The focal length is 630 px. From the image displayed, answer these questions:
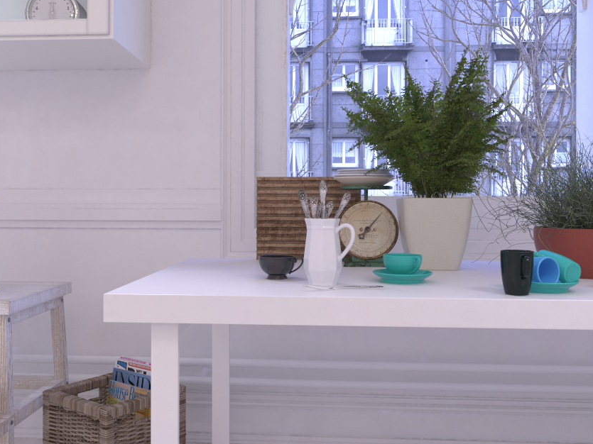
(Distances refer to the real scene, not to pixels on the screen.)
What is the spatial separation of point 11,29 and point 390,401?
1.62m

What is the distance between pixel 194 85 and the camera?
6.88ft

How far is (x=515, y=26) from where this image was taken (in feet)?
17.5

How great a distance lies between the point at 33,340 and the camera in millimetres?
2142

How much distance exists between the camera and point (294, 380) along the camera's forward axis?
6.72ft

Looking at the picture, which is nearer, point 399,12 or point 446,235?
point 446,235

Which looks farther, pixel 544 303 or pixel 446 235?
pixel 446 235

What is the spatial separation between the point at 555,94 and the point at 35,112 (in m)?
2.83

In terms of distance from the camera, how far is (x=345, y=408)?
82.4 inches

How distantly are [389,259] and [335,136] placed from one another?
4.22 metres

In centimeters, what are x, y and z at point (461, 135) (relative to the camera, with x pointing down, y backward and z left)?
(-20, -144, -38)

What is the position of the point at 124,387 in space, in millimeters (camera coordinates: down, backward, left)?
(477, -1812, 495)

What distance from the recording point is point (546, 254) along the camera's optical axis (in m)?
1.19

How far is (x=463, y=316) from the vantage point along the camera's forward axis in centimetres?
108

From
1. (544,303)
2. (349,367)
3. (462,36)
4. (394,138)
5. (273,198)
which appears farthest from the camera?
(462,36)

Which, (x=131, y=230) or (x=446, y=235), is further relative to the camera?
(x=131, y=230)

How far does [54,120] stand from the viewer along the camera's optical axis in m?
2.12

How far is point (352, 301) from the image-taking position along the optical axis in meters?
1.08

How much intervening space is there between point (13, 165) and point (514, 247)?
1.70 metres

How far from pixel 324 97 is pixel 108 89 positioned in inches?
137

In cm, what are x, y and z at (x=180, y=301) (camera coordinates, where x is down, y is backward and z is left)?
(14, -109, 20)

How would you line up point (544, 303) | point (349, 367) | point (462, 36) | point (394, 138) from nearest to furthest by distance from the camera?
point (544, 303) < point (394, 138) < point (349, 367) < point (462, 36)

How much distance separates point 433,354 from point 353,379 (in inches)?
10.8
